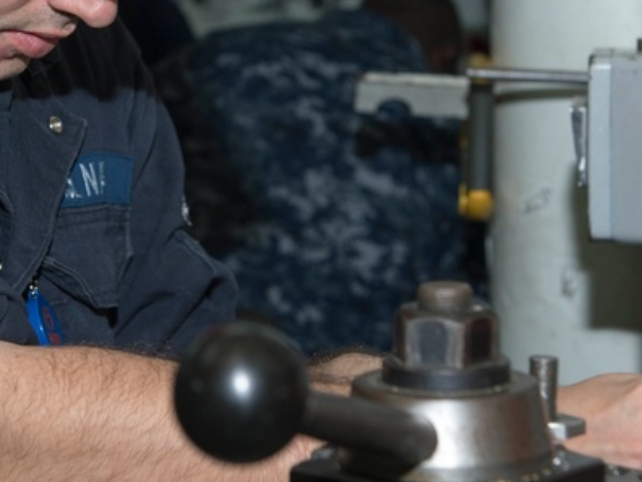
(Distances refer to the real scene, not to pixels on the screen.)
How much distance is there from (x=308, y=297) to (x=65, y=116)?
1.38 metres

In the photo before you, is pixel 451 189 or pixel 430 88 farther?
pixel 451 189

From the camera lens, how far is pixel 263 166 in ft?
8.86

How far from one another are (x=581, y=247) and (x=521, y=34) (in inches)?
10.7

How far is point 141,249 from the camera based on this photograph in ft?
4.80

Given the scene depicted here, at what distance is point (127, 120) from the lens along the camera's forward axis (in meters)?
1.46

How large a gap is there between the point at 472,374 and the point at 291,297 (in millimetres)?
2030

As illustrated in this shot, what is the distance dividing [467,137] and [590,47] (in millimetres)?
281

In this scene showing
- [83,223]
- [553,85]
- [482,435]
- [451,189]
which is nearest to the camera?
[482,435]

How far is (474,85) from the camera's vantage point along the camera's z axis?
1946 millimetres

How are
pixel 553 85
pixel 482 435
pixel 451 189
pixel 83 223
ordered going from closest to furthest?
1. pixel 482 435
2. pixel 83 223
3. pixel 553 85
4. pixel 451 189

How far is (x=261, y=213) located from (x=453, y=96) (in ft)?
2.57

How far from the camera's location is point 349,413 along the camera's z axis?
0.61 m

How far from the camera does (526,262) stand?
6.43 feet

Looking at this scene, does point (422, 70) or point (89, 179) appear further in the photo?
point (422, 70)

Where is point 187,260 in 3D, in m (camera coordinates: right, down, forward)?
(-0.13, 0.02, 1.47)

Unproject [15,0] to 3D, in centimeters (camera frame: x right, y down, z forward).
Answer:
(-23, -18, 114)

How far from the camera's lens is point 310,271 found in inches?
106

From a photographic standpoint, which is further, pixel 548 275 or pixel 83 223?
pixel 548 275

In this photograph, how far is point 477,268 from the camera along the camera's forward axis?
2.78 meters

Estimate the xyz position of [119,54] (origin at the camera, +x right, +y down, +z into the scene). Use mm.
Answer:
(-198, -182, 1496)

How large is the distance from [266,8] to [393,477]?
3.51 m

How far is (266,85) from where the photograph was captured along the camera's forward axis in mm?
2708
